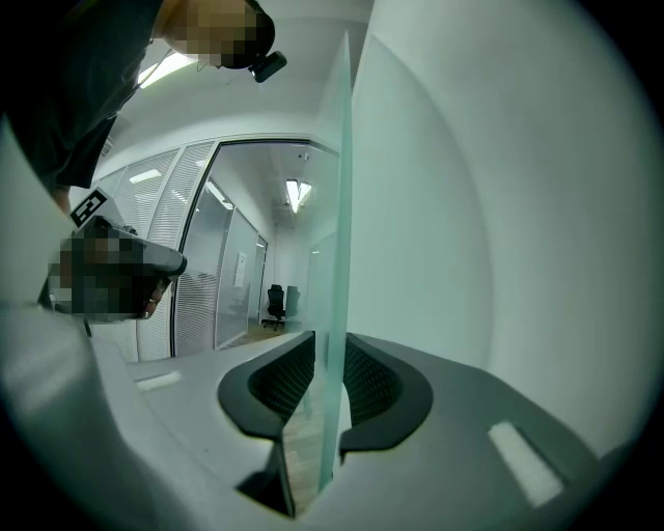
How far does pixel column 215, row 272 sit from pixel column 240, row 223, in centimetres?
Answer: 88
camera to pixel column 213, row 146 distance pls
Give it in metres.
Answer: 0.89
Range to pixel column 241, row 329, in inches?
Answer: 90
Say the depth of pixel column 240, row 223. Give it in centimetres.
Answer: 214
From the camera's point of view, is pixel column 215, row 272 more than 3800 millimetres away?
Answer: no
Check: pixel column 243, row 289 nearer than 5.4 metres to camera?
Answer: yes
